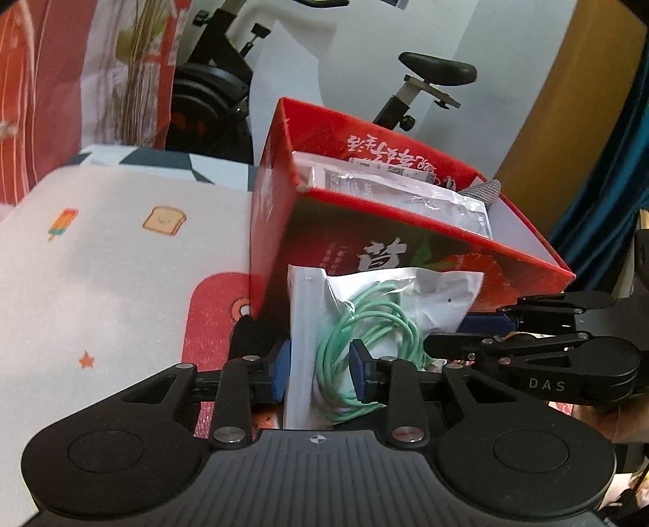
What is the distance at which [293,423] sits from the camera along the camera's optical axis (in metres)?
0.156

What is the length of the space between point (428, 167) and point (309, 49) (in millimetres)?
849

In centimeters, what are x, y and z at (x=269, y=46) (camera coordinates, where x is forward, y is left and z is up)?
(66.0, 13.5, 63.1)

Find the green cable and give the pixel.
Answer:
(384, 318)

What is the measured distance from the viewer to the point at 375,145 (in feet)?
1.152

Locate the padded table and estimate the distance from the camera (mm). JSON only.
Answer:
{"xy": [106, 260], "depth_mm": 220}

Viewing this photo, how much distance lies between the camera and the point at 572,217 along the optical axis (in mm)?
741

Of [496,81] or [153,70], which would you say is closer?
[153,70]

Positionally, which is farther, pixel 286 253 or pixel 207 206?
pixel 207 206

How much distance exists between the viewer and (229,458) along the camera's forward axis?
52mm

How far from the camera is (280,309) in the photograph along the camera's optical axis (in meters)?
0.198

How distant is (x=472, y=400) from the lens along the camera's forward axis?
69 millimetres

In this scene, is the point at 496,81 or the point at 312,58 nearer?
the point at 496,81

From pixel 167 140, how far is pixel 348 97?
673 mm

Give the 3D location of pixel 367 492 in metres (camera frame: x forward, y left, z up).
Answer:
(0.044, -0.009, -0.039)

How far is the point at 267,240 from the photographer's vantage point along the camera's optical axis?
0.196m

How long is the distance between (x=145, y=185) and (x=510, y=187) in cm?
81.7

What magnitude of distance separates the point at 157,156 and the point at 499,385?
0.469 m

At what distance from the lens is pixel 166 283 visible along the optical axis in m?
0.229
